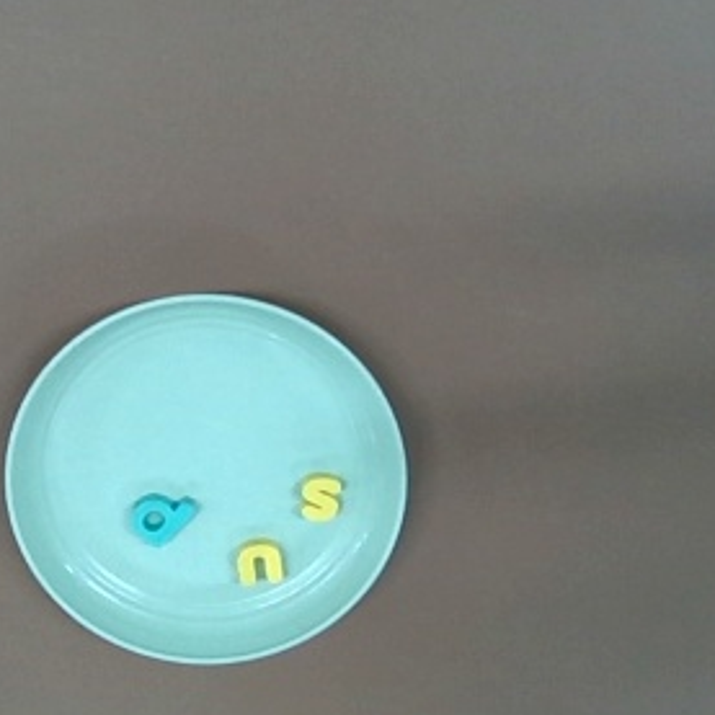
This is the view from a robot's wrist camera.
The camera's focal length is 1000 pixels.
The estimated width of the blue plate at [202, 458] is 7.8 inches.
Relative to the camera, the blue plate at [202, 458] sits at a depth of 20.1 inches.
